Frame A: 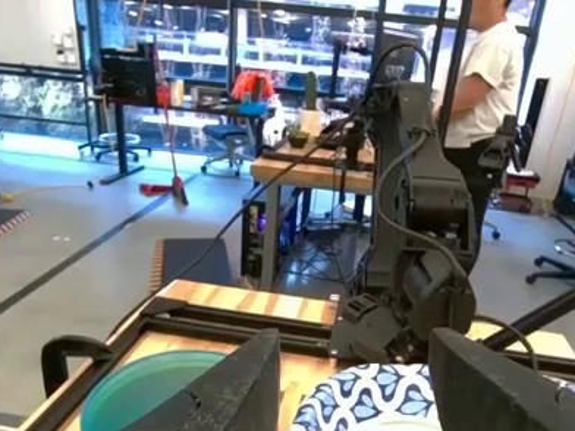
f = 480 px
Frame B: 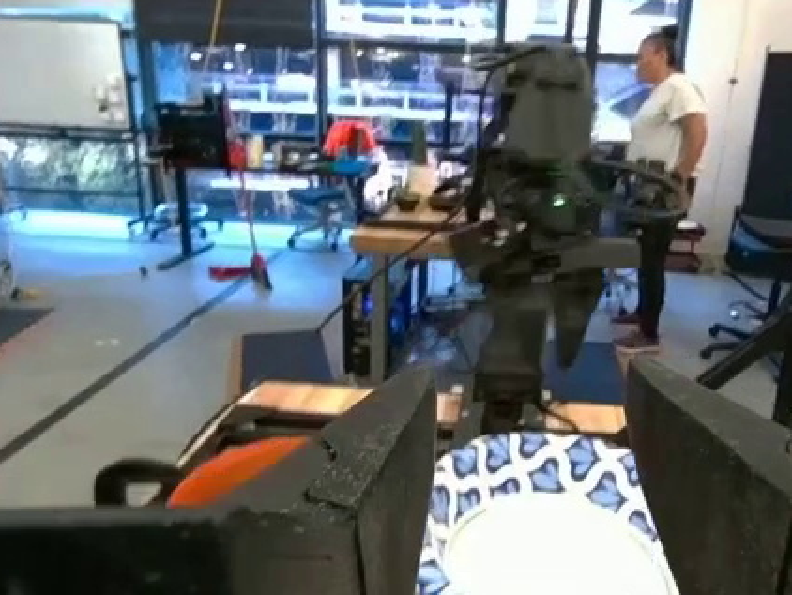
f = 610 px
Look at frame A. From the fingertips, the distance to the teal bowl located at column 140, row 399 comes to 27.1 cm.
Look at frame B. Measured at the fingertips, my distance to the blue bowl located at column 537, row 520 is 33.6 cm.
